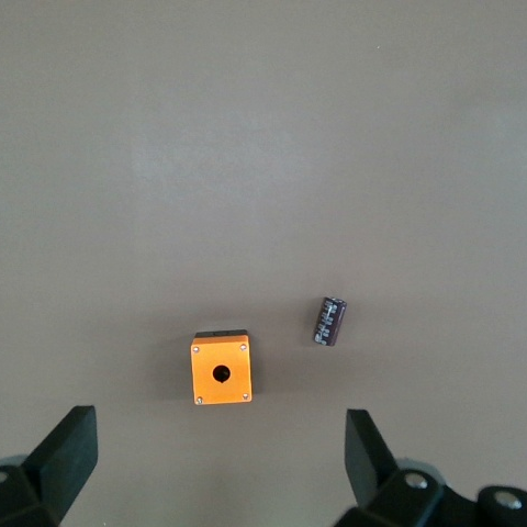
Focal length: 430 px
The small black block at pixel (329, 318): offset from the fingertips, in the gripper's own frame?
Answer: Go 11.6 cm to the right, 5.7 cm down and 39.4 cm forward.
